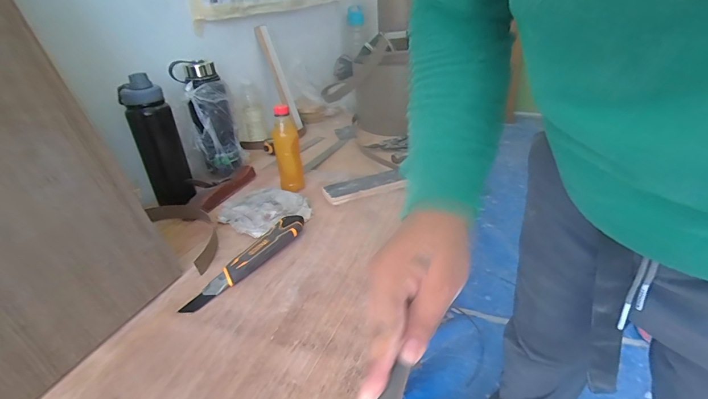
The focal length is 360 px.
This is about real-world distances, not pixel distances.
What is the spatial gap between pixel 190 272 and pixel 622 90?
56.2cm

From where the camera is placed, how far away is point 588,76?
0.207 meters

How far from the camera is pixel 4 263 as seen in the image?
0.371 m

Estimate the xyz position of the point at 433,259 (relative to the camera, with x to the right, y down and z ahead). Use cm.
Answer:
(6.0, 4.4, 27.1)

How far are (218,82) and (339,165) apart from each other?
0.334 m

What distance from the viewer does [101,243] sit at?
17.81 inches

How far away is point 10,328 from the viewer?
0.375 metres

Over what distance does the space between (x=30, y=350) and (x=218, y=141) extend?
1.750 ft

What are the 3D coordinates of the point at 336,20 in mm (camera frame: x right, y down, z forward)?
(-74, -762, 1553)

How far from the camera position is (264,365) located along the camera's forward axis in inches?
15.93

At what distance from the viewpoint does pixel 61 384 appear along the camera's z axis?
399 mm

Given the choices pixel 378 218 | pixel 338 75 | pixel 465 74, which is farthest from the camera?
pixel 338 75

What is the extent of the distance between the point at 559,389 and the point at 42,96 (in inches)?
36.15

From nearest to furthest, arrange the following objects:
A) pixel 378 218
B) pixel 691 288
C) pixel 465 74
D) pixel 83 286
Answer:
1. pixel 465 74
2. pixel 691 288
3. pixel 83 286
4. pixel 378 218

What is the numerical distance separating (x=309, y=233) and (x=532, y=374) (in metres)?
0.508

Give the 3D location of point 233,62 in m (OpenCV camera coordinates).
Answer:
(-0.359, -0.404, 1.079)

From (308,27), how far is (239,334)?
3.921 ft

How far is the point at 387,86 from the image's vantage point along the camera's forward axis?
3.695 feet

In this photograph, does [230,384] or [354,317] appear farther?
[354,317]

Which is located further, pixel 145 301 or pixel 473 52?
pixel 145 301

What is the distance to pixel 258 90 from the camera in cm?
105.2

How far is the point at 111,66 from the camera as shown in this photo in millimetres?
734
